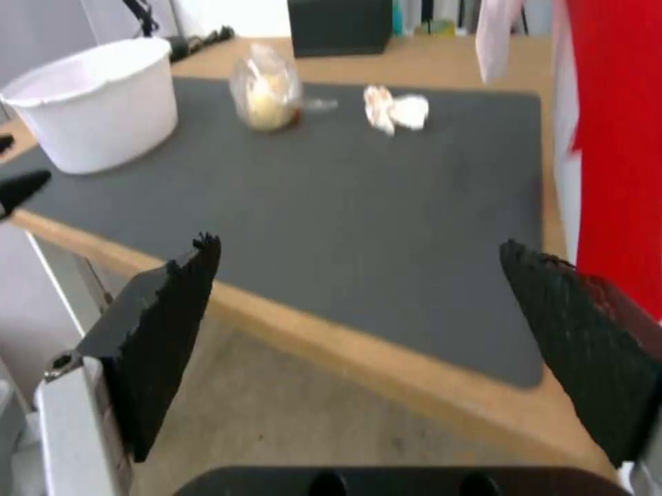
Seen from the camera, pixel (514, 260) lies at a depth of 11.2 cm.
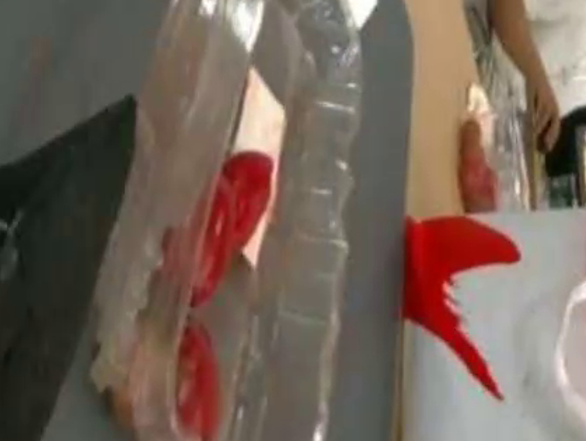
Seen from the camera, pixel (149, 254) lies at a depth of 18.1 cm.
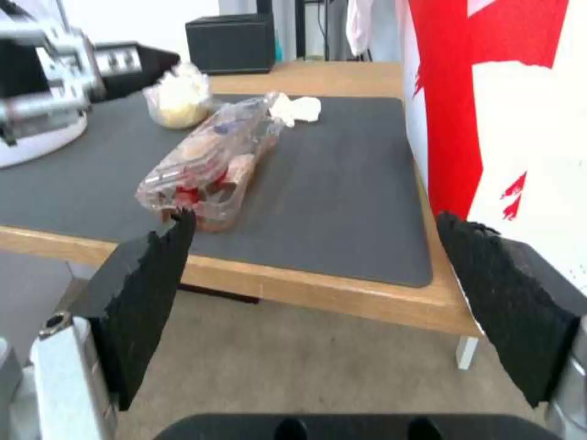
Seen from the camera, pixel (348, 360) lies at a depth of 101.8 cm.
